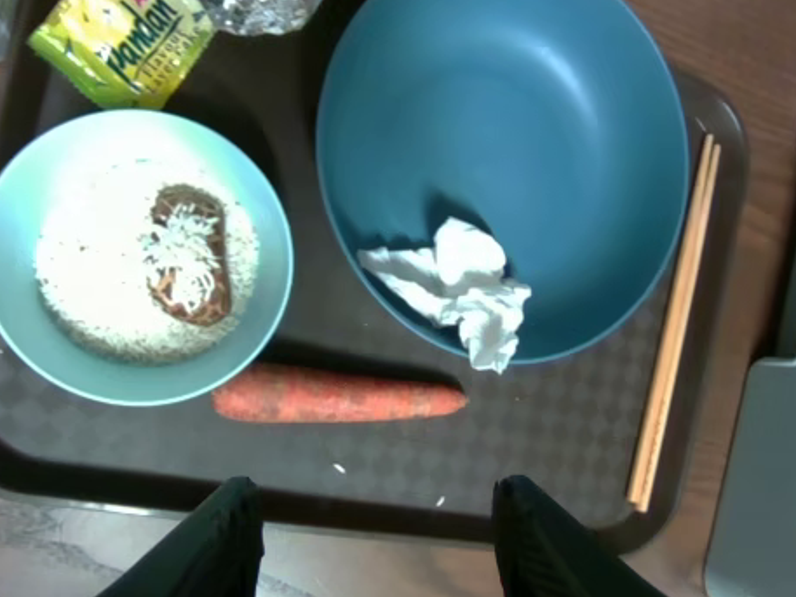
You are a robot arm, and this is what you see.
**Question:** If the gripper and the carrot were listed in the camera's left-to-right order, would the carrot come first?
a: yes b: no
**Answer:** a

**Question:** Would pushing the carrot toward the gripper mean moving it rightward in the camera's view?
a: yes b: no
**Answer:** a

